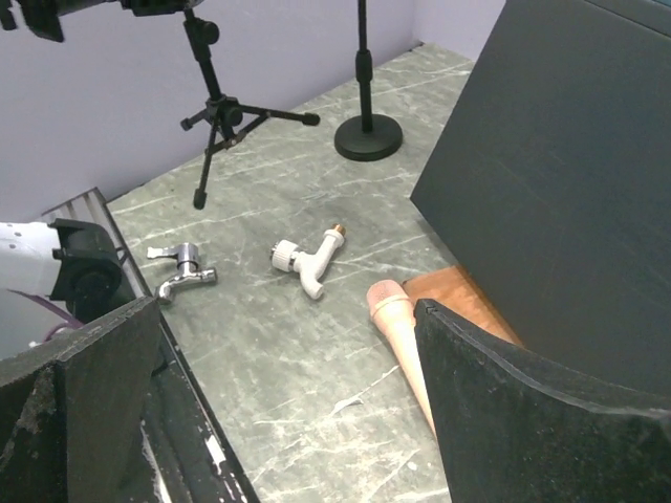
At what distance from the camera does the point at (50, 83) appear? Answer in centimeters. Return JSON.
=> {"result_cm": 61.3}
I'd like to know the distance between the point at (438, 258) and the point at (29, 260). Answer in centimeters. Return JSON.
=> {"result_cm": 45.3}
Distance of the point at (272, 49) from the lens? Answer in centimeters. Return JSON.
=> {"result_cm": 78.9}
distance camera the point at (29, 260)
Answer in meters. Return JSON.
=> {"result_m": 0.415}
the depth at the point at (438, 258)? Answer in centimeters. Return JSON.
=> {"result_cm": 57.9}
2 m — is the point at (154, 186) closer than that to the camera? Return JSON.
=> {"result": true}
